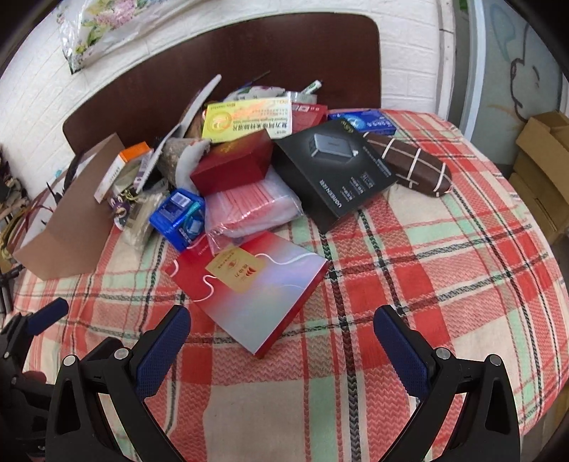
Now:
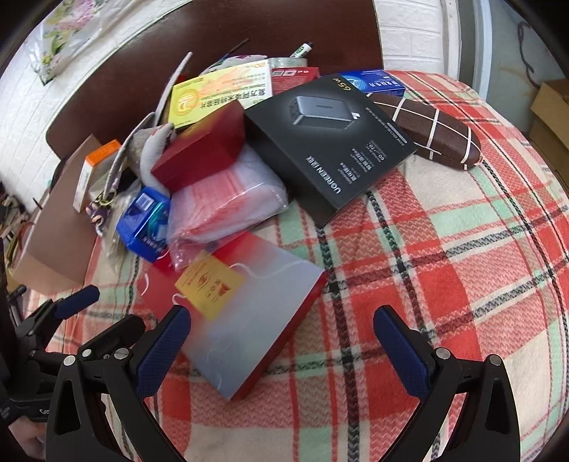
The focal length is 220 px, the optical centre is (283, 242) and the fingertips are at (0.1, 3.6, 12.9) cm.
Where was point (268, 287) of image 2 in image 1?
[286, 271]
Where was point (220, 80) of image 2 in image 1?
[250, 109]
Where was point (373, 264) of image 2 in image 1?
[361, 260]
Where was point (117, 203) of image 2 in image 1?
[147, 198]
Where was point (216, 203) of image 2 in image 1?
[250, 206]
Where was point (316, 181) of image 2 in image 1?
[325, 198]
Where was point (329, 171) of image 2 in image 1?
[334, 191]
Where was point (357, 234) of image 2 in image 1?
[350, 239]
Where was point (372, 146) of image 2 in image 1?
[365, 176]
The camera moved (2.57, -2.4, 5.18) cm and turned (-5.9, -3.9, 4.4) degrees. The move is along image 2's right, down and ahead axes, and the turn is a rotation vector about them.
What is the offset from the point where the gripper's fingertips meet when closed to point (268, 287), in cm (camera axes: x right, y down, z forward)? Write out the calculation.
Match in image 1: (286, 271)
Lens distortion: small
With the camera's turn undone = (286, 271) rotated by (5.9, 3.9, -4.4) degrees = (302, 247)
Parallax in y = 247 − 287 = -40 px
Pixels from centre = 247 − 242 = 5 px
Depth = (focal length × move down − pixels from centre × move ahead) ÷ parallax = (220 × (-2.4) − 5 × 5.18) ÷ (-40) = (-528 − 25.9) ÷ (-40) = -553.9 ÷ (-40) = 13.8 cm
Right of the camera = (x − centre x) × depth ÷ focal length = (268 − 283) × 13.8 ÷ 220 = -0.9 cm
Down from the camera = (y − centre y) × depth ÷ focal length = (287 − 242) × 13.8 ÷ 220 = 2.8 cm
From the fingertips = (right, down, depth) − fingertips = (-0.9, 2.8, 13.8) − (0.1, 3.6, 12.9) = (-1.0, -0.8, 0.9) cm
Between the fingers? maybe
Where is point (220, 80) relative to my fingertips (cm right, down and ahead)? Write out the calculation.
Match in image 1: (250, 109)
Lens distortion: too large to triangulate
Estimated depth ≈ 17.8 cm
Right of the camera ≈ -6.6 cm
Down from the camera ≈ -17.0 cm
From the fingertips = (right, down, depth) − fingertips = (-6.6, -17.0, 17.8) − (0.1, 3.6, 12.9) = (-6.7, -20.6, 4.9) cm
Between the fingers? no
